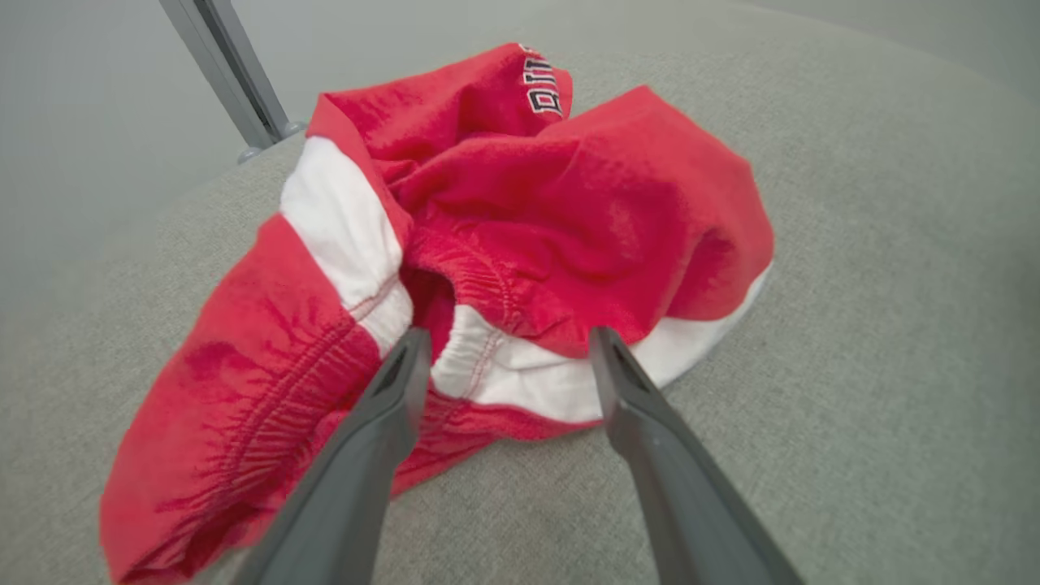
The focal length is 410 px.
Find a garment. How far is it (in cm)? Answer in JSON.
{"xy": [504, 202], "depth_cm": 12.6}
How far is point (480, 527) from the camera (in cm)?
12.6
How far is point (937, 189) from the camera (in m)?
0.224
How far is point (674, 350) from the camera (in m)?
0.127
